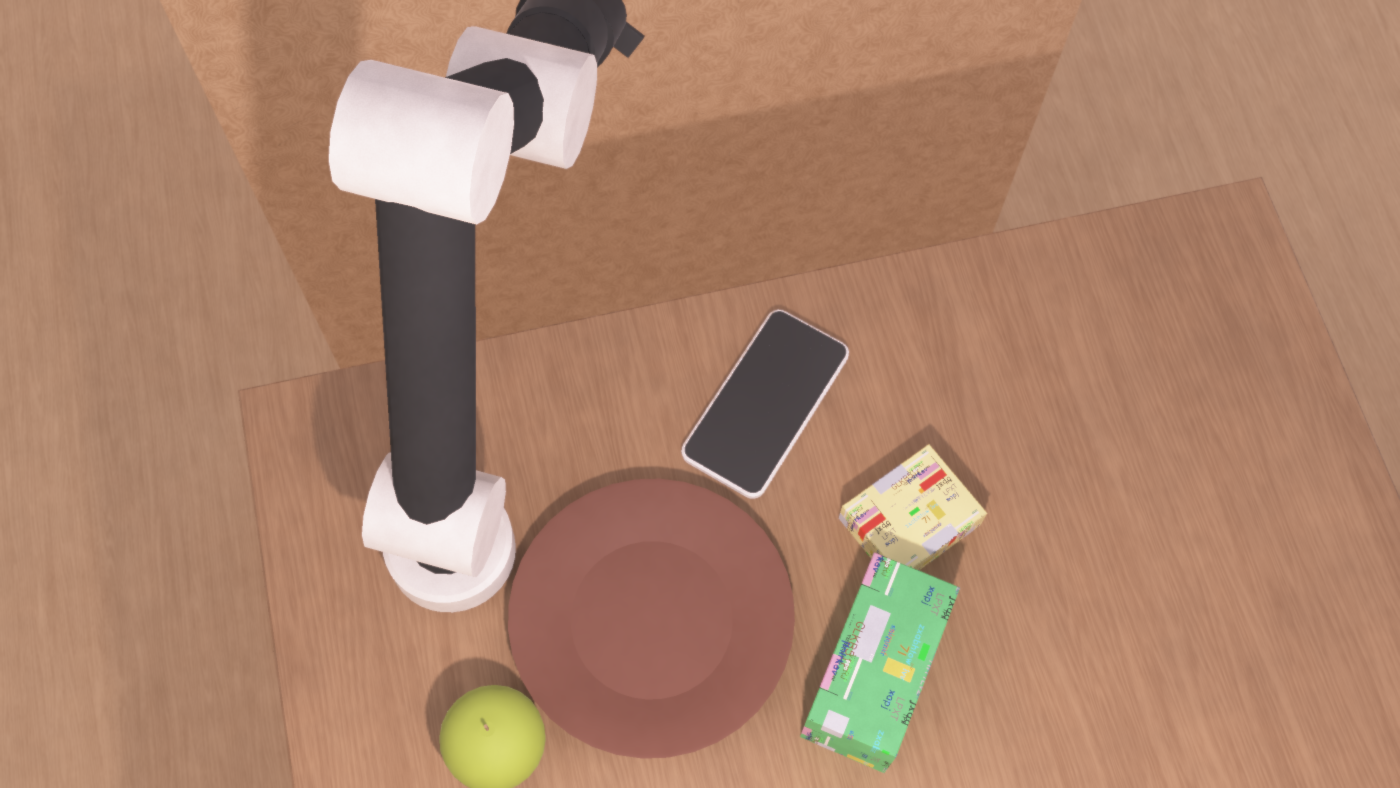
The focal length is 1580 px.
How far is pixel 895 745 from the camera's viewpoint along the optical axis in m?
1.075

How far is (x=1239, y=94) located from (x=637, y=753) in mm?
1617

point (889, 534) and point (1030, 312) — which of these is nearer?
point (889, 534)

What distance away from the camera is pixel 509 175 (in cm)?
170.7

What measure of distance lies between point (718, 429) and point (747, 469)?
40mm

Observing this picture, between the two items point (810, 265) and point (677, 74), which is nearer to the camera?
point (677, 74)

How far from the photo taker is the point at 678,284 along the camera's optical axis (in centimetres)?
204.5

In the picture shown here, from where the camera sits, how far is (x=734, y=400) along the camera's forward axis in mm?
1236

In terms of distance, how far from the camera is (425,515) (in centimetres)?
106.5

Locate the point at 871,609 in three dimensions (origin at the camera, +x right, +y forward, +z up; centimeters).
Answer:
(12.0, 111.1, -15.1)

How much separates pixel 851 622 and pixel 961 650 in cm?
11.2

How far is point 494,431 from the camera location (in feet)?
4.042

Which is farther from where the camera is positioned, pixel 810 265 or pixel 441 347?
pixel 810 265

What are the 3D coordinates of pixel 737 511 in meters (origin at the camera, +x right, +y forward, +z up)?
(0.028, 1.190, -0.088)

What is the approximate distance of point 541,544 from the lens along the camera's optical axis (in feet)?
3.869

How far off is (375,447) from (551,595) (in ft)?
0.610

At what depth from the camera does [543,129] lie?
0.966m
